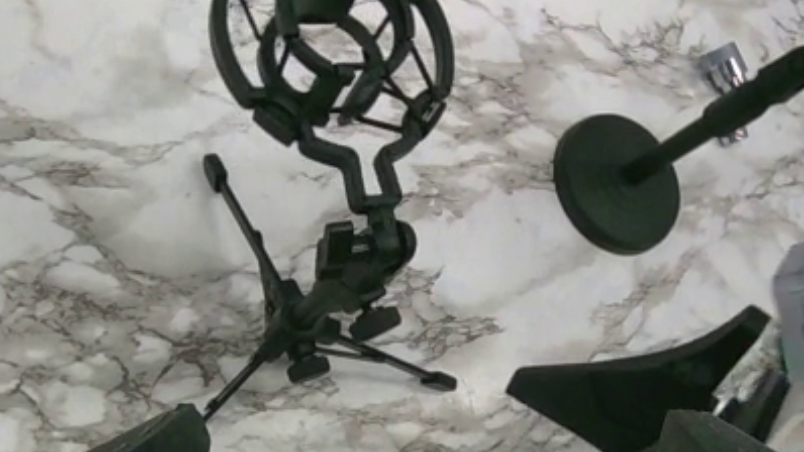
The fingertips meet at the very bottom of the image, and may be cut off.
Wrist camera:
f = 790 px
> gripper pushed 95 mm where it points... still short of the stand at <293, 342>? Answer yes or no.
Yes
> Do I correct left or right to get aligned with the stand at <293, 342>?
Left
